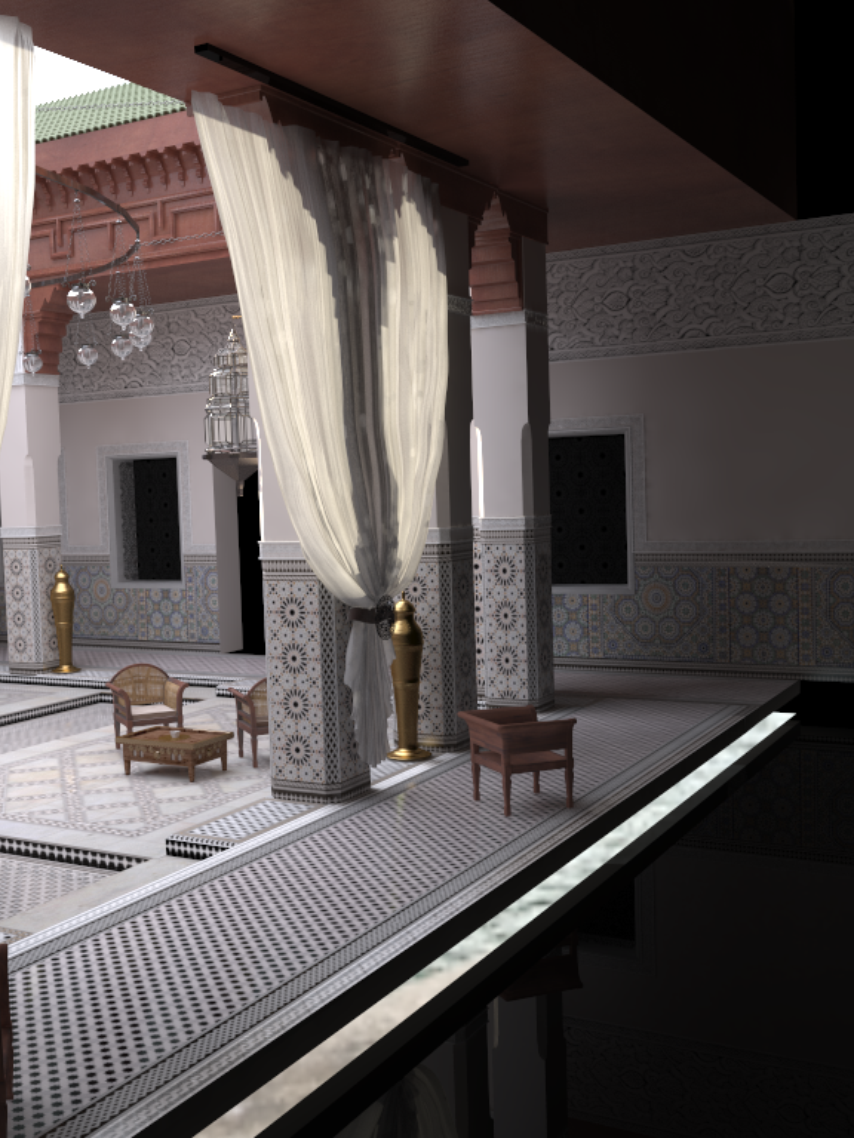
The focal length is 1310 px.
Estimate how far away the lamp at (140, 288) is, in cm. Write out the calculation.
Edge pixels: (139, 241), (136, 348)
Physical size ≈ 34.7 cm
Apparent size = √((139 − 136)² + (348 − 241)²) = 107 px
Depth = focal length × physical size ÷ apparent size = 1310 × 34.7 ÷ 107 = 424.8 cm
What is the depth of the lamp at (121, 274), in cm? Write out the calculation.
Edge pixels: (125, 223), (120, 331)
Physical size ≈ 32.3 cm
Apparent size = √((125 − 120)² + (331 − 223)²) = 108 px
Depth = focal length × physical size ÷ apparent size = 1310 × 32.3 ÷ 108 = 391.8 cm
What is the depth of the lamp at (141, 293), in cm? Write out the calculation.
Edge pixels: (139, 248), (136, 349)
Physical size ≈ 34.8 cm
Apparent size = √((139 − 136)² + (349 − 248)²) = 101 px
Depth = focal length × physical size ÷ apparent size = 1310 × 34.8 ÷ 101 = 451.4 cm
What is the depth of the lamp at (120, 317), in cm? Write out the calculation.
Edge pixels: (120, 264), (123, 361)
Physical size ≈ 35.8 cm
Apparent size = √((123 − 120)² + (361 − 264)²) = 97 px
Depth = focal length × physical size ÷ apparent size = 1310 × 35.8 ÷ 97 = 483.5 cm
